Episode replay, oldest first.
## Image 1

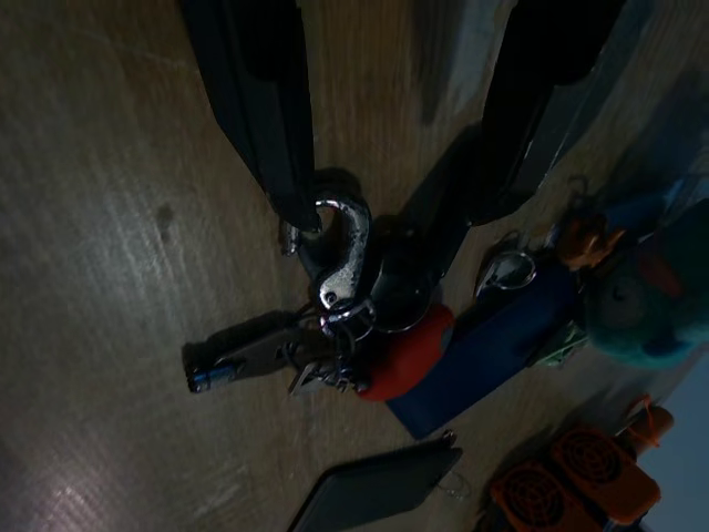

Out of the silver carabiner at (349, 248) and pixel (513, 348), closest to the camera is the silver carabiner at (349, 248).
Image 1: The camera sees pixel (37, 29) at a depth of 7.4cm.
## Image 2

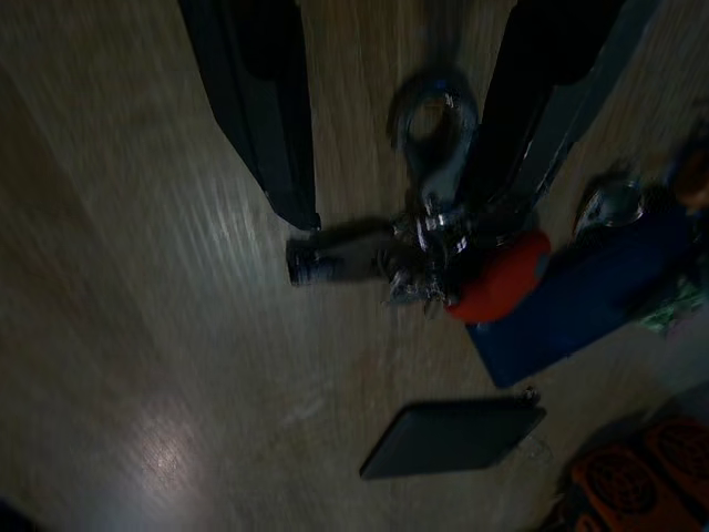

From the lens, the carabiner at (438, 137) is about 13.4cm away.
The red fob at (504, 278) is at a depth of 15.6cm.
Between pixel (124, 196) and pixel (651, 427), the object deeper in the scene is pixel (651, 427).
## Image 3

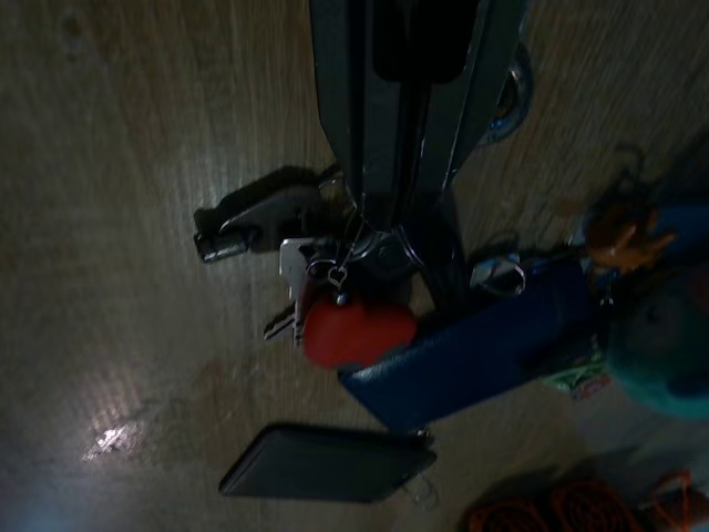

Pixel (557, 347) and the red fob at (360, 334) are 10.0cm apart.
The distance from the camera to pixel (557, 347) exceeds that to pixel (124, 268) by 6.4cm.
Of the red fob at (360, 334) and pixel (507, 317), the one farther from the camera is pixel (507, 317).
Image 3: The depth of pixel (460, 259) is 15.1cm.
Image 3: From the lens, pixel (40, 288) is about 12.6cm away.
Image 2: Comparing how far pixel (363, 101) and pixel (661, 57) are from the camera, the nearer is pixel (363, 101).
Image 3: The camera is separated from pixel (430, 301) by 16.6cm.
